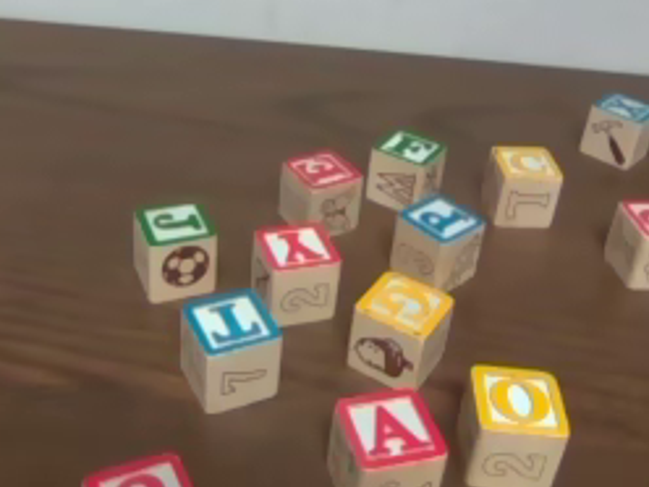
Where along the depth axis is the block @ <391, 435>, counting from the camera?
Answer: 283 mm.
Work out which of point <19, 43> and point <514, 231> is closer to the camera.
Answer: Point <514, 231>.
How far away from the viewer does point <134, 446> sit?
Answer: 306 mm.
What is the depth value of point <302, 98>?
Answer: 538 mm.
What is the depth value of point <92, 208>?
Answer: 419 mm.
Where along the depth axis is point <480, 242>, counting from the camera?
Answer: 391 mm.
